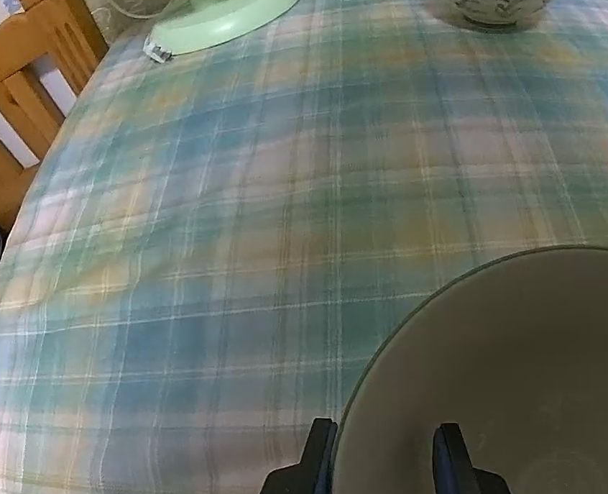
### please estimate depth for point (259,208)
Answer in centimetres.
25.4 cm

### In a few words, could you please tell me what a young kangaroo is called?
A joey

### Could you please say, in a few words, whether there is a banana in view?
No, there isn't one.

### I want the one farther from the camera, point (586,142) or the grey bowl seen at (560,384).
point (586,142)

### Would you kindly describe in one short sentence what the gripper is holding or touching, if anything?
It doesn't appear to be holding anything, though its open fingers are on either side of a bowl's rim.

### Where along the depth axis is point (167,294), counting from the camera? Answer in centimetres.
23.6 cm

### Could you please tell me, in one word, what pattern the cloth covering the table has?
Plaid

